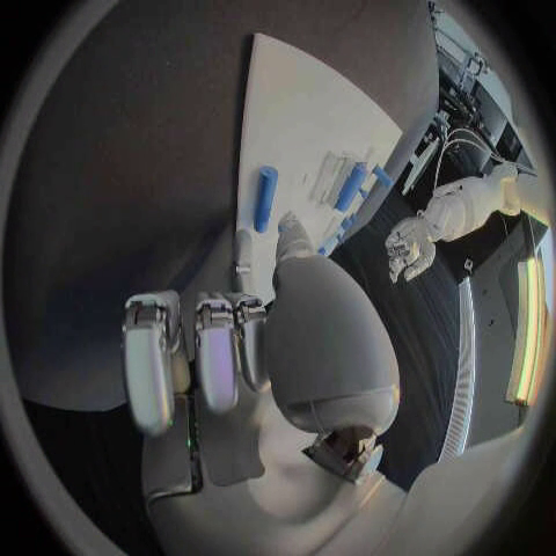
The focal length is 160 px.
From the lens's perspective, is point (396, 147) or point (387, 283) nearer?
point (396, 147)

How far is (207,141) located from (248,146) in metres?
0.03

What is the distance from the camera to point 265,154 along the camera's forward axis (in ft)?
0.34

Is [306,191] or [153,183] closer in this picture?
[153,183]

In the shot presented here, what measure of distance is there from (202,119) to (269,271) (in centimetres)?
20.8

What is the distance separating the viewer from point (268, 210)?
0.401ft

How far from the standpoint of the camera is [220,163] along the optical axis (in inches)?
3.48

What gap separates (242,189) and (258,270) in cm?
12.7

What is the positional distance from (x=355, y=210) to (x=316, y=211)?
0.650 ft

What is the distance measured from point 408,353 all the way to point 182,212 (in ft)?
4.64

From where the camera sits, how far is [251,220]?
0.476 feet

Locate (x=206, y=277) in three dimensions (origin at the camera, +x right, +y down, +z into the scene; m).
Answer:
(-0.070, 0.001, 0.155)

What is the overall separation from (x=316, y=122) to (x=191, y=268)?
0.508 feet

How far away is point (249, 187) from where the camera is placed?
116mm

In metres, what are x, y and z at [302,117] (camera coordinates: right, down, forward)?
(0.023, -0.101, 0.098)

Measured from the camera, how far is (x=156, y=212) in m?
0.08

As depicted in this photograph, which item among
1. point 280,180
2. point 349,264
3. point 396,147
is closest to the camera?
point 280,180

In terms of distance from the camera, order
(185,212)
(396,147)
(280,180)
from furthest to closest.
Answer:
(396,147)
(280,180)
(185,212)

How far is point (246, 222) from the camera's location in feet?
0.47

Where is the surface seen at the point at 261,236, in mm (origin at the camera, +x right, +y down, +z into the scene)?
(-14, -36, 176)

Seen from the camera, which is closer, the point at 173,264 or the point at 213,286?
the point at 173,264

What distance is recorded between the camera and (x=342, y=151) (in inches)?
6.23

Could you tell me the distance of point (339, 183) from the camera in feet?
0.59
